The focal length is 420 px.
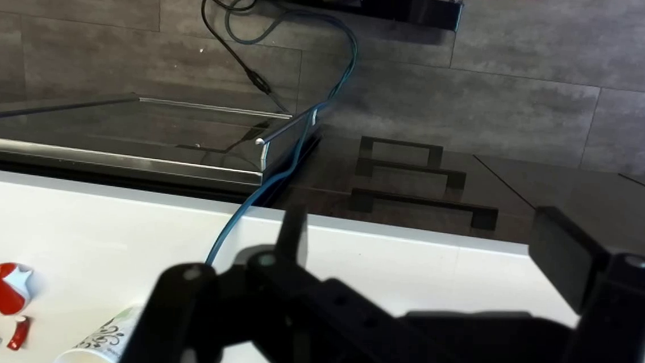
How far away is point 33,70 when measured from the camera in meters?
1.486

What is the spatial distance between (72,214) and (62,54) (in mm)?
1156

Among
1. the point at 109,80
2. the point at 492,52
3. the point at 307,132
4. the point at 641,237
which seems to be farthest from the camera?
the point at 109,80

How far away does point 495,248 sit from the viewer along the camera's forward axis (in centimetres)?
50.5

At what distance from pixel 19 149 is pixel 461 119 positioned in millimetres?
1143

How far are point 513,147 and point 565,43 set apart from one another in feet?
1.130

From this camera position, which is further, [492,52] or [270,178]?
[492,52]

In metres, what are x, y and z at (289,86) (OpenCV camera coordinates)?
(-0.106, -0.309, 1.359)

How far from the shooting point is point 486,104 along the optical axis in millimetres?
1304

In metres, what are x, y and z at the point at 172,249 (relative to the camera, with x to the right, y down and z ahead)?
(-0.195, 0.088, 0.553)

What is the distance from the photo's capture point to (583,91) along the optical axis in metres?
1.259

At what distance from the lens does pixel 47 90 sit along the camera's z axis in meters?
1.497

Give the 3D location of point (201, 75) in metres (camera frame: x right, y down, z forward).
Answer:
(-0.399, -0.350, 1.392)

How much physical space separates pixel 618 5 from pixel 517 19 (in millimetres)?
284

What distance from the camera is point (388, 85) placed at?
1.322 m

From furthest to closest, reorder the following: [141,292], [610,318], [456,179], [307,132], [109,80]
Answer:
[109,80], [307,132], [456,179], [141,292], [610,318]

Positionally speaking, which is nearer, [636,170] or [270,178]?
[270,178]

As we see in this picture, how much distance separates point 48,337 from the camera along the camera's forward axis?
2.011 feet

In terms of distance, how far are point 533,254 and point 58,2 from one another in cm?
168.5

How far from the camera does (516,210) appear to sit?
27.79 inches

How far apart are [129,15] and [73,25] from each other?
20.6cm

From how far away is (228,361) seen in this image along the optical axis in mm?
588

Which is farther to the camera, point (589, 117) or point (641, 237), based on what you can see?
point (589, 117)
